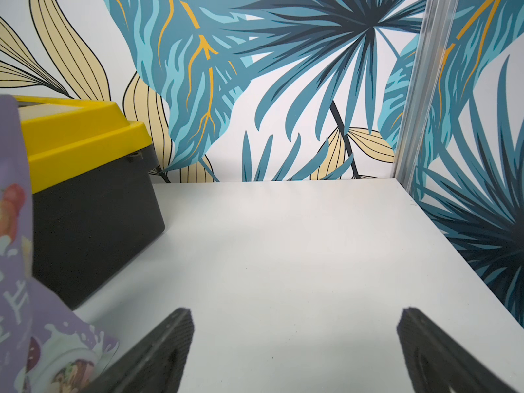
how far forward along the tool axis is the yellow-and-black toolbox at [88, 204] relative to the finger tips 0.137 m
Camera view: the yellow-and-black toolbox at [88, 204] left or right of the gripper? Left
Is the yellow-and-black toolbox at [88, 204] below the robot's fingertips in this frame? No
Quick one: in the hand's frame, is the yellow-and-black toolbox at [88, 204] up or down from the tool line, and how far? 0.025 m down
